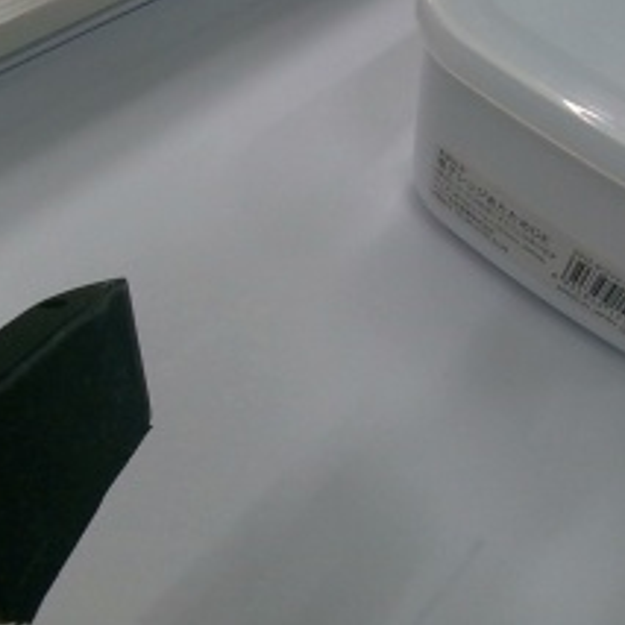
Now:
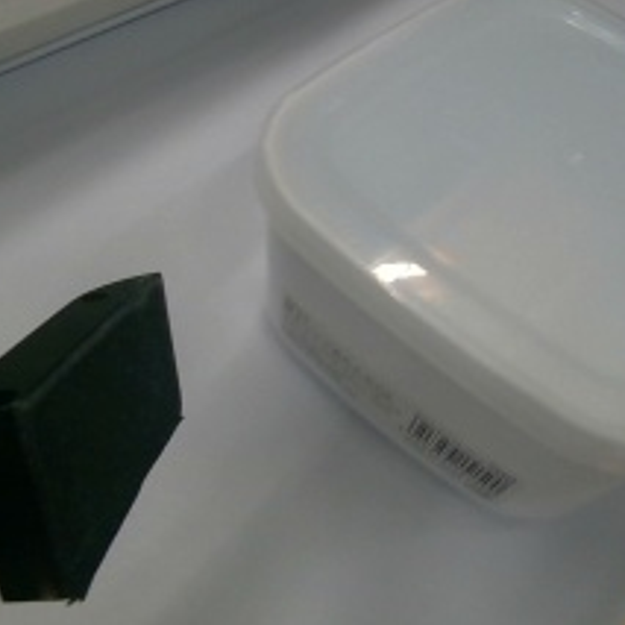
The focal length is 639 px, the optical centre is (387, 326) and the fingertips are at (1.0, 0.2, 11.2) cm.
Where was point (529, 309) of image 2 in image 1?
out of view
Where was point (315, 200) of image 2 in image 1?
[480, 26]
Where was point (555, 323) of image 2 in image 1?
out of view
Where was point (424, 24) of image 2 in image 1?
out of view
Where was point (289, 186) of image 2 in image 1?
[454, 14]
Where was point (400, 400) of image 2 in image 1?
[557, 238]
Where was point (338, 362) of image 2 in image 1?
[492, 211]
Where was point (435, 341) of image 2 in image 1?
[604, 148]
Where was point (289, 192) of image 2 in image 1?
[455, 18]
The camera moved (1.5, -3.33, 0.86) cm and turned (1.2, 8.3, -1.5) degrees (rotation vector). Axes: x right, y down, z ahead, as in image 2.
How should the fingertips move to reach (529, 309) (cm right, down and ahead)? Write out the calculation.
Same point in image 1: out of view, so can't triangulate
Estimated depth: about 12.0 cm
Right of the camera = (x - centre x) * depth / focal length = (529 - 387) * 12.0 / 639 = 2.7 cm
Down from the camera = (y - centre y) * depth / focal length = (309 - 326) * 12.0 / 639 = -0.3 cm
From the fingertips = (right, down, depth) - fingertips = (2.7, -0.3, 12.0) - (1.0, 0.2, 11.2) = (1.7, -0.5, 0.8) cm
Between the fingers? maybe
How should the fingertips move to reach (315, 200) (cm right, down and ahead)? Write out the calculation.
Same point in image 1: (480, 26)
Lens distortion: small
Without the rotation = (480, 26) rotated by (-1.2, -8.3, 1.5) degrees = (394, 47)
Disparity in y = 47 - 200 = -153 px
Pixels from centre = 47 - 326 = -279 px
Depth = (focal length * move down - pixels from centre * move ahead) / disparity = (639 * (-3.33) - (-279) * 0.86) / (-153) = (-2127.87 - (-239.94)) / (-153) = -1887.93 / (-153) = 12.3 cm
Right of the camera = (x - centre x) * depth / focal length = (315 - 387) * 12.3 / 639 = -1.4 cm
Down from the camera = (y - centre y) * depth / focal length = (200 - 326) * 12.3 / 639 = -2.4 cm
From the fingertips = (right, down, depth) - fingertips = (-1.4, -2.4, 12.3) - (1.0, 0.2, 11.2) = (-2.4, -2.6, 1.1) cm
Between the fingers? no
